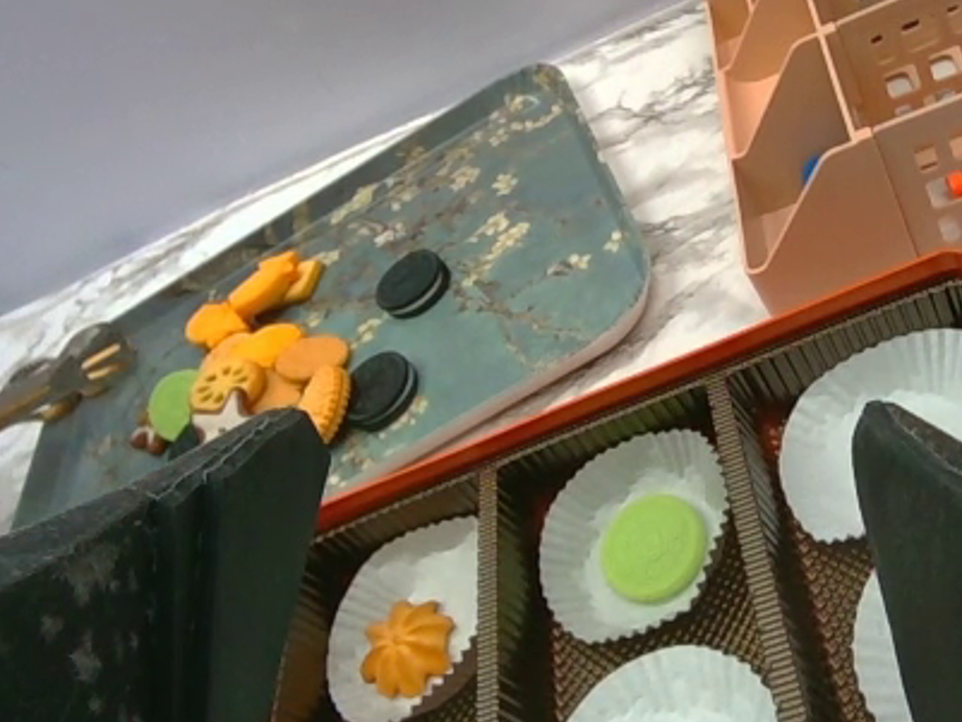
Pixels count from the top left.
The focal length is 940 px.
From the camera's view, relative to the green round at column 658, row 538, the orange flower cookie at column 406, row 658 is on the left.
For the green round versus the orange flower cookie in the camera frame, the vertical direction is up.
